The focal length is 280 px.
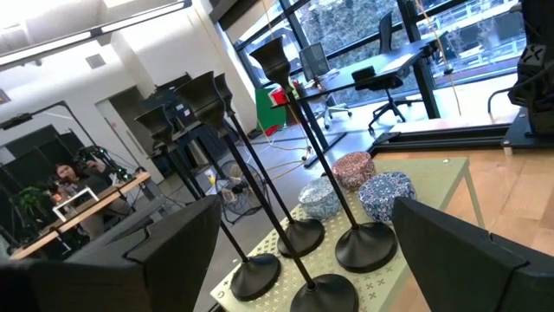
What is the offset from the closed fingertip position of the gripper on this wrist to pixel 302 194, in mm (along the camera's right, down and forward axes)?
(24, 34, 309)

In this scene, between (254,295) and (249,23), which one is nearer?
(254,295)

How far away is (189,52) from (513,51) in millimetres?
4257

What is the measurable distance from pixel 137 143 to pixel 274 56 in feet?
17.15

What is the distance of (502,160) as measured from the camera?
1.744ft

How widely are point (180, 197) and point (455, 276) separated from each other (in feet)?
12.94

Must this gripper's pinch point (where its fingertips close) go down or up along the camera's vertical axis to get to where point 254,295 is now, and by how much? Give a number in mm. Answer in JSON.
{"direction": "down", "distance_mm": 140}

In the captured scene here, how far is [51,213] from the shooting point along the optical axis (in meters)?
2.75

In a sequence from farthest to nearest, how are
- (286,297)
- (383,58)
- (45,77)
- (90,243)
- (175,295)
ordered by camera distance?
(45,77)
(90,243)
(383,58)
(286,297)
(175,295)

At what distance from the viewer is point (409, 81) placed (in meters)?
3.04

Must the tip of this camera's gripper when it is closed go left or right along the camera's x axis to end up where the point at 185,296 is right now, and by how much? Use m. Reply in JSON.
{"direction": "left", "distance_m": 0.036}

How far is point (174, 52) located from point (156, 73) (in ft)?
1.47

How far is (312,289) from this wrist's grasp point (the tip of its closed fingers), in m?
0.20

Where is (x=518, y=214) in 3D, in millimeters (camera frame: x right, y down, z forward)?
(361, 84, 419)

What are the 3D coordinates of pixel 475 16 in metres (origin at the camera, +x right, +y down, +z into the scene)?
(1.924, -1.390, 2.717)

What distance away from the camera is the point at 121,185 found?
282.6 centimetres

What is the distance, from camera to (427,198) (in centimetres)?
33.4

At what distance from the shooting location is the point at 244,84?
16.156ft

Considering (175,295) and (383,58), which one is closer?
(175,295)

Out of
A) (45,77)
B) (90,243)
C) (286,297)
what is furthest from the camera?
(45,77)

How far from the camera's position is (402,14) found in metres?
3.10

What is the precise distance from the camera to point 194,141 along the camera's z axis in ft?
12.50

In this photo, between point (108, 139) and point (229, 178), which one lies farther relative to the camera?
point (108, 139)

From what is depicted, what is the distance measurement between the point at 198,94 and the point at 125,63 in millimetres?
5419

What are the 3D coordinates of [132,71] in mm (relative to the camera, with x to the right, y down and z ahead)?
(-2477, -1470, 4693)

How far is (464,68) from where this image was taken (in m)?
2.93

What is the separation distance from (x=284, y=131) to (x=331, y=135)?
1402 mm
